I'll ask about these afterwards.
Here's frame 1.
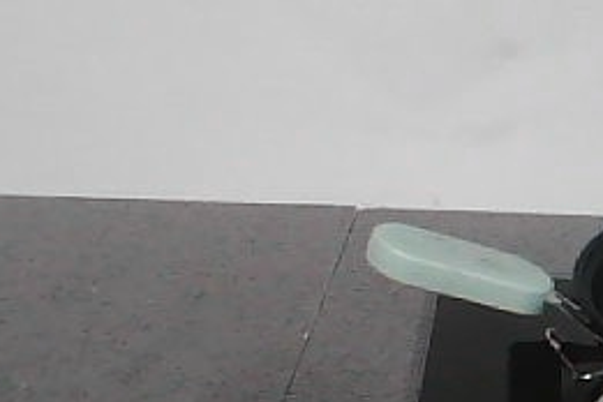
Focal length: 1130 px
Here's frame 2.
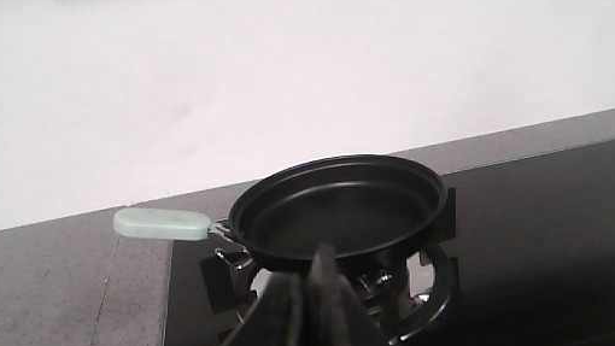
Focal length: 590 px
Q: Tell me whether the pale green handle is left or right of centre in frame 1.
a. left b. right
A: b
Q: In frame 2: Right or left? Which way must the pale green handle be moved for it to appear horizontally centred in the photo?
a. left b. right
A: b
